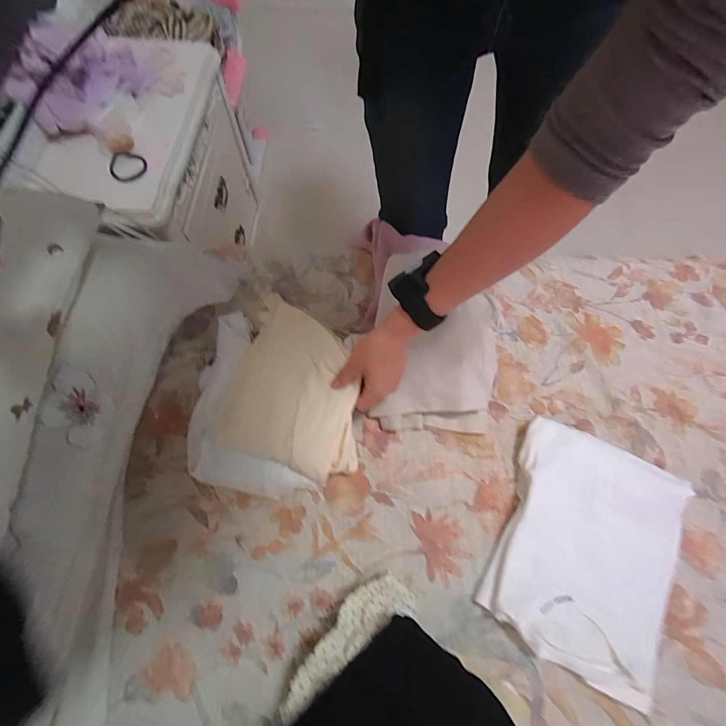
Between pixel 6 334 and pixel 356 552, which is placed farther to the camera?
pixel 356 552

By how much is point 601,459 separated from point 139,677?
0.628m

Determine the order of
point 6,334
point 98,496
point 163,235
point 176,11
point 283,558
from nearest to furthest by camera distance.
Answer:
point 6,334
point 98,496
point 283,558
point 163,235
point 176,11

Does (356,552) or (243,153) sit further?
(243,153)

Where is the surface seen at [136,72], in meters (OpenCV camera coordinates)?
(-0.464, -0.596, 0.744)

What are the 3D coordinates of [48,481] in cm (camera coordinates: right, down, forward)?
(-30.2, 11.4, 34.9)

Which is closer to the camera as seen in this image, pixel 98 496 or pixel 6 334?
pixel 6 334

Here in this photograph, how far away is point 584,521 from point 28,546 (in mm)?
606

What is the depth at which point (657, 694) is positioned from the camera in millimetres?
429

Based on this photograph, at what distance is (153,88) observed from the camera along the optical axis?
0.760 m

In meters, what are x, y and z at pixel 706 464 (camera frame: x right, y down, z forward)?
(0.491, 0.145, 0.518)

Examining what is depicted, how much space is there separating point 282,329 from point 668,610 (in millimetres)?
628

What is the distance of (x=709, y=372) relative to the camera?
1.873ft

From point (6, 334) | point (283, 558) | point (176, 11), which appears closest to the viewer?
point (6, 334)

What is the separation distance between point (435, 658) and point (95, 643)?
1.269ft

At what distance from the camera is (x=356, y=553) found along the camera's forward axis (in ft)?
1.539

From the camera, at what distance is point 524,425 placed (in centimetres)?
53.4

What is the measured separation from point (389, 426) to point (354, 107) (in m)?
2.504

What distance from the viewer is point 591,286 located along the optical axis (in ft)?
2.021

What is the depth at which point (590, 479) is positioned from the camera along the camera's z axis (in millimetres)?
480

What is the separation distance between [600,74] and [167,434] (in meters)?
0.584

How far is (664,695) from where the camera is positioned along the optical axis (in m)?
0.428

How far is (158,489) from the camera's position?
1.603 ft
